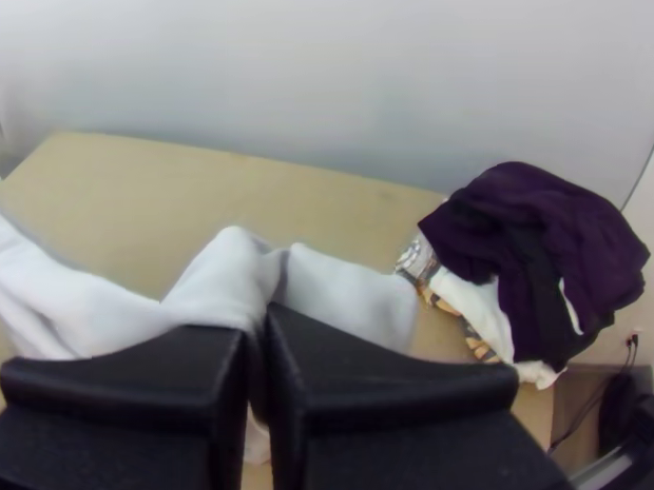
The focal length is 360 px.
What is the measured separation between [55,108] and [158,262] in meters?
0.66

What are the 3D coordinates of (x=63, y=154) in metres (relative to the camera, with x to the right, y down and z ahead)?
(-0.646, -0.221, 0.705)

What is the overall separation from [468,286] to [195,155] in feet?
1.91

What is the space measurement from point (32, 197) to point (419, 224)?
0.79 meters

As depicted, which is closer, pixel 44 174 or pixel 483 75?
pixel 483 75

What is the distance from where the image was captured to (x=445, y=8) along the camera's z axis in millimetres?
465

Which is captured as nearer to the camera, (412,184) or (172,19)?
(172,19)

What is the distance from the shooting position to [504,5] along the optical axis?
433mm

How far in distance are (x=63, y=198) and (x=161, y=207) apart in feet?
0.81

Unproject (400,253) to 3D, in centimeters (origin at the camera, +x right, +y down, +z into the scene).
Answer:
(11.7, 1.4, 57.1)

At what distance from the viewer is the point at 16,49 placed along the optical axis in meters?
0.59

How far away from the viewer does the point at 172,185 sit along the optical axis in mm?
642

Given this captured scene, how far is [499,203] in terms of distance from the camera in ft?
1.29

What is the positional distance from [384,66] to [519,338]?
0.47 metres

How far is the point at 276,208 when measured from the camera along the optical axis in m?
0.62

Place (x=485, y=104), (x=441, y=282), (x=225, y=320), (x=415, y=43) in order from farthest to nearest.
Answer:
(x=485, y=104) > (x=415, y=43) > (x=441, y=282) > (x=225, y=320)

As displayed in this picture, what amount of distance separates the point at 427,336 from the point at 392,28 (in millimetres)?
475

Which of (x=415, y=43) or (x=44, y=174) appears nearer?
(x=415, y=43)

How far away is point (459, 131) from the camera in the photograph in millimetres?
626

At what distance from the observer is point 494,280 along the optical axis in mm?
446

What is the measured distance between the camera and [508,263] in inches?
15.35

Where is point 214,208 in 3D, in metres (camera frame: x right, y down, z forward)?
(-0.196, -0.064, 0.613)

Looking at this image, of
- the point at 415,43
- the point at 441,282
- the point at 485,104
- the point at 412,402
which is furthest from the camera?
the point at 485,104
